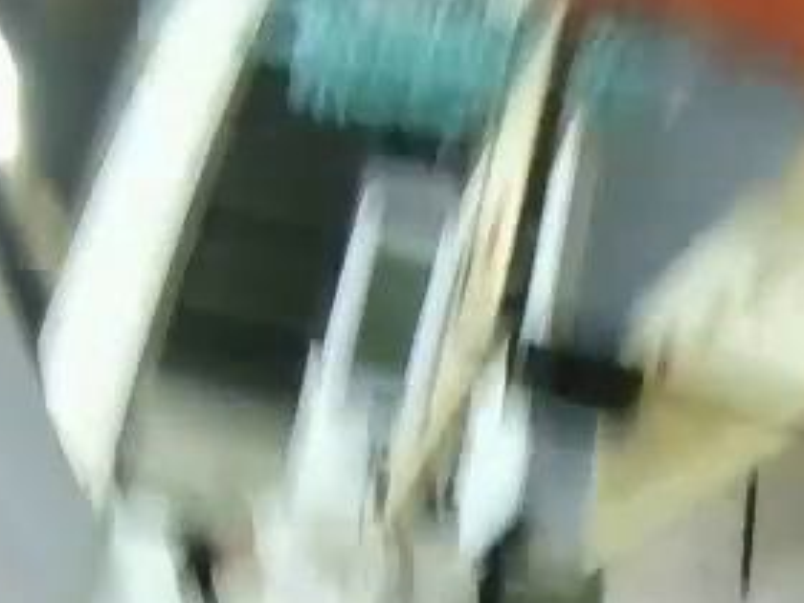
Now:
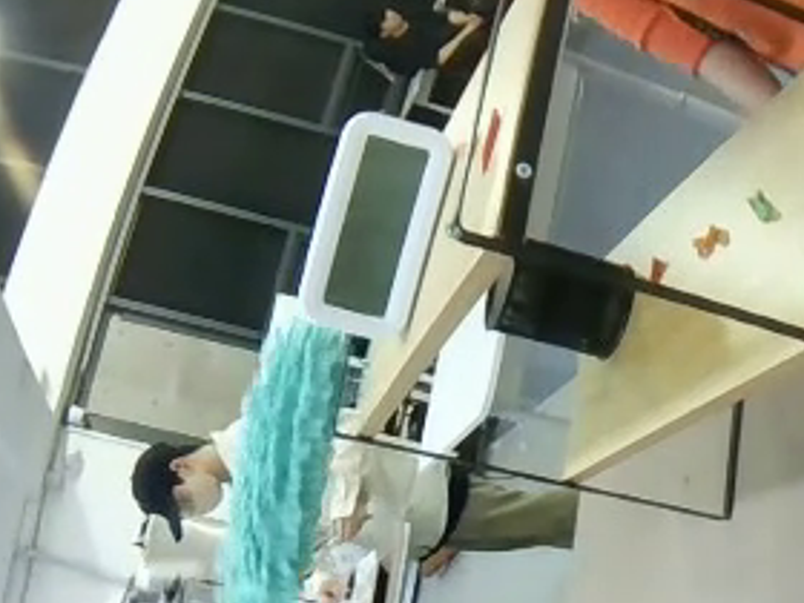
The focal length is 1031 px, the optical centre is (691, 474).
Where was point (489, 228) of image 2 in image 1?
[485, 325]
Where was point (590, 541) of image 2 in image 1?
out of view
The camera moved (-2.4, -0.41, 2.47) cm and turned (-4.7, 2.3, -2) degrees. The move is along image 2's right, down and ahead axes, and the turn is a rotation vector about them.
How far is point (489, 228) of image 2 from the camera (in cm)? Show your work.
Match in image 1: (485, 325)
Lens distortion: too large to triangulate
Depth by eye ≈ 45.0 cm
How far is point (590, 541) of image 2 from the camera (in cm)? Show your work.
Match in image 1: out of view, so can't triangulate
Depth by eye ≈ 123.7 cm
